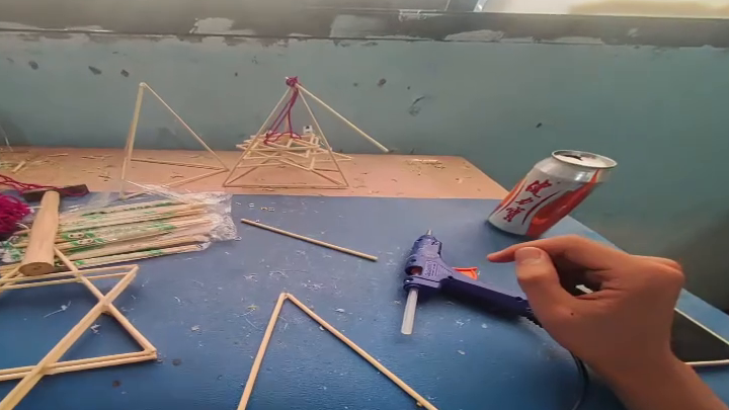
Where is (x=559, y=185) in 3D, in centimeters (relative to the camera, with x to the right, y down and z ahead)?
(18.7, -1.7, 42.7)

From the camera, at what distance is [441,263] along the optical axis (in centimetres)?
34.6

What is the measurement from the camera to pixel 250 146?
0.482 meters

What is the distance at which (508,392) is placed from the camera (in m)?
0.233

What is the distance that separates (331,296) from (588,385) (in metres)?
0.194

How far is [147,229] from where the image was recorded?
30.4 centimetres

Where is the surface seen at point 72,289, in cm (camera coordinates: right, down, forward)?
(-25.8, 9.2, 21.6)

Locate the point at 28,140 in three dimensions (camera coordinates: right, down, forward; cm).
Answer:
(-62.7, -18.4, 51.0)

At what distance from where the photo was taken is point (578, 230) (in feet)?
1.728

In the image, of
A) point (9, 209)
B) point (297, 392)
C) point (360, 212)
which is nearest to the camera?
point (297, 392)

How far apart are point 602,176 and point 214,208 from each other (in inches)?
15.67

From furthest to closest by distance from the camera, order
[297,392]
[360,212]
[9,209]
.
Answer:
1. [360,212]
2. [9,209]
3. [297,392]

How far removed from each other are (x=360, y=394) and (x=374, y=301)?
114 mm

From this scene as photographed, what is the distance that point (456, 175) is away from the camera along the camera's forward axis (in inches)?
26.21

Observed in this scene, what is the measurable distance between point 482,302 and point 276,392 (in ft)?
0.731

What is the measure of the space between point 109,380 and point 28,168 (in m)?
0.508

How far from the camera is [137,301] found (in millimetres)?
223

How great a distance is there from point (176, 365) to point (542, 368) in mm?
274

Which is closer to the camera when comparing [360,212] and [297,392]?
[297,392]

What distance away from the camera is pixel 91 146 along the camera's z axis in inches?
21.72

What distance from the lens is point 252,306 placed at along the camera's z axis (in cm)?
25.3

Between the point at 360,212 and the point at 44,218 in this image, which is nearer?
the point at 44,218

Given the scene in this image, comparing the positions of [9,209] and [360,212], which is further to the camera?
[360,212]
